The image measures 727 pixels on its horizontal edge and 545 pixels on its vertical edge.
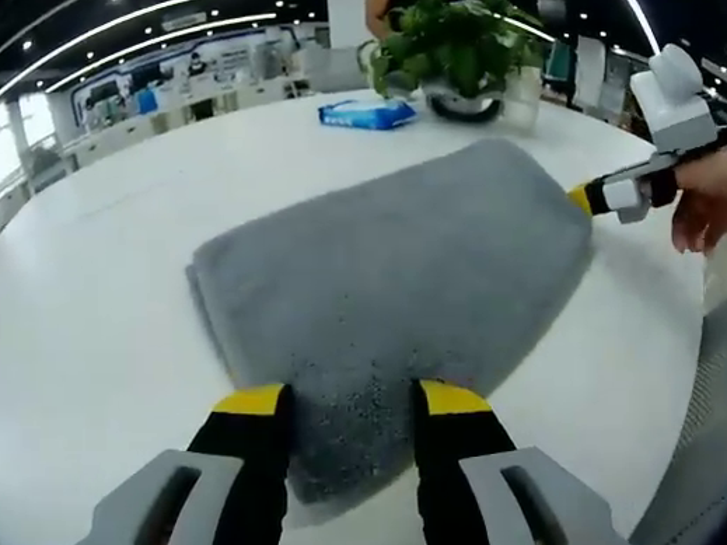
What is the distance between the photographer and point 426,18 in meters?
0.39

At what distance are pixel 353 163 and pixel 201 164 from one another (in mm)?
257

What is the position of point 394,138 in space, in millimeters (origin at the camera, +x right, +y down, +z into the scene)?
(52, -217, 446)

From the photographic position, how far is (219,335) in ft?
0.46

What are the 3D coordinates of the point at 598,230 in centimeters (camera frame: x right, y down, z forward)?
(24.6, -4.0, 23.5)

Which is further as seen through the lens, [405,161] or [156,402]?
[405,161]

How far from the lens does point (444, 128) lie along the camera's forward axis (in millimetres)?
506

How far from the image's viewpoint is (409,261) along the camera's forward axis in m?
0.15

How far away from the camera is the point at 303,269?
152mm

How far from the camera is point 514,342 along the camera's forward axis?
0.13m

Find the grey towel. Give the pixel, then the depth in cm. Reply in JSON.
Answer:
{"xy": [405, 273], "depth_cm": 14.5}

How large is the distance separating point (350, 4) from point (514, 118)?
3.51 metres

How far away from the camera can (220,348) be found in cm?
15.1

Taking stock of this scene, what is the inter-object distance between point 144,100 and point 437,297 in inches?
127.56

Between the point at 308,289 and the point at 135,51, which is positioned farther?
the point at 135,51

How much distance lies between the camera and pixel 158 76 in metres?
3.31

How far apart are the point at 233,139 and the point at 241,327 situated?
0.52 metres

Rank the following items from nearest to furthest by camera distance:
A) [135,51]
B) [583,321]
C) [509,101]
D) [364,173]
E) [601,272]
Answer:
[583,321], [601,272], [364,173], [509,101], [135,51]
